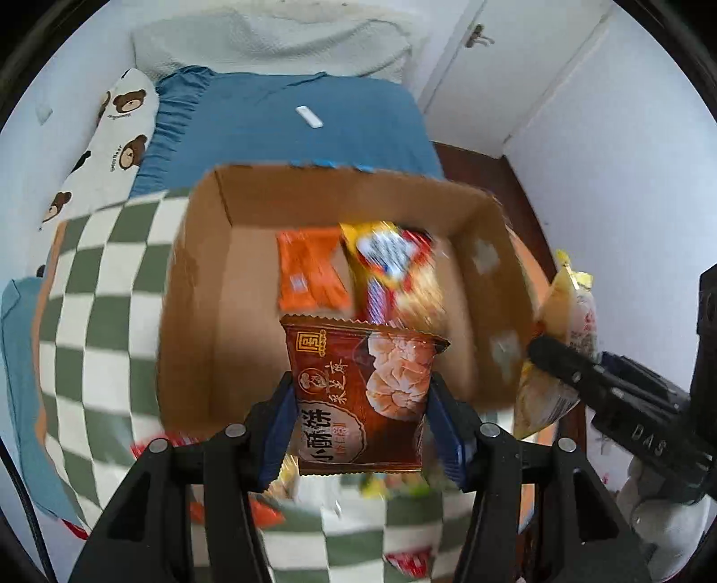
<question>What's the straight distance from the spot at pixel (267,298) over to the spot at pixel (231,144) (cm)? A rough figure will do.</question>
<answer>83 centimeters</answer>
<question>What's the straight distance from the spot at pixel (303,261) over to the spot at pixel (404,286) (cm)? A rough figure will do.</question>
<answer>12 centimeters</answer>
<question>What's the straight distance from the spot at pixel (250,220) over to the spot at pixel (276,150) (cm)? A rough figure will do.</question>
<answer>70 centimeters</answer>
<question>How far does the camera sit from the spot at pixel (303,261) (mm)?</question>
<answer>300 millimeters</answer>
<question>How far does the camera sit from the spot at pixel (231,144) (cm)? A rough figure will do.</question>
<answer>80 centimeters</answer>
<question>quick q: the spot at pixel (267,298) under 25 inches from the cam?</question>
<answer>Yes</answer>
